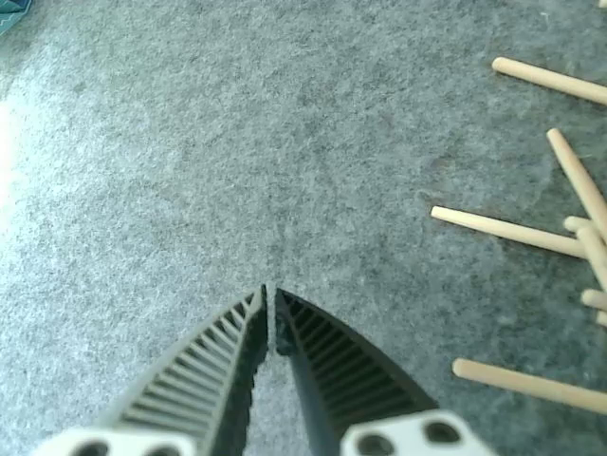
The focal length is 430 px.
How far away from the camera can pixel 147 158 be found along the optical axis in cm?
23.6

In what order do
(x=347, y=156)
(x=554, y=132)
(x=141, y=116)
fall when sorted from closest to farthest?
(x=554, y=132), (x=347, y=156), (x=141, y=116)

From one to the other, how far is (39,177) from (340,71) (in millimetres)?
195

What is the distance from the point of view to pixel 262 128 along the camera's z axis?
0.701ft

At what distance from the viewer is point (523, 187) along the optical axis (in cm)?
16.1

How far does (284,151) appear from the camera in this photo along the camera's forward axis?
0.205 m

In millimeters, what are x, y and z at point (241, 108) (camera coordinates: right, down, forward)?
(-31, -63, 223)

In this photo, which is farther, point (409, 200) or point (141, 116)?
point (141, 116)

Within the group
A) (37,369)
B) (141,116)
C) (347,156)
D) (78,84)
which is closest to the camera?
(347,156)

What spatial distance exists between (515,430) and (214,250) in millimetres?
139

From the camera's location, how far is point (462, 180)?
17.0 cm

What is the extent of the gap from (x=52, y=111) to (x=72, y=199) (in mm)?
74

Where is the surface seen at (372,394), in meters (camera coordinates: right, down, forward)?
(0.014, 0.032, 0.084)

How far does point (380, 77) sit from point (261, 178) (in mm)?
72

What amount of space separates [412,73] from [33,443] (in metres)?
0.250

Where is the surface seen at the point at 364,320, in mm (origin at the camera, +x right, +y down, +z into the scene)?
(25, 36, 167)

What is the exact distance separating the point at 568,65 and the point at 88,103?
0.260 m

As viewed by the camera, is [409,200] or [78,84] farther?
[78,84]

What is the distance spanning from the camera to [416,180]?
0.177m

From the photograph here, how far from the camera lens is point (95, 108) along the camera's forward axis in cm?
26.6

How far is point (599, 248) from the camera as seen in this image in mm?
143

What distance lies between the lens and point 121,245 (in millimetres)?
224

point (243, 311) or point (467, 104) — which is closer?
point (243, 311)
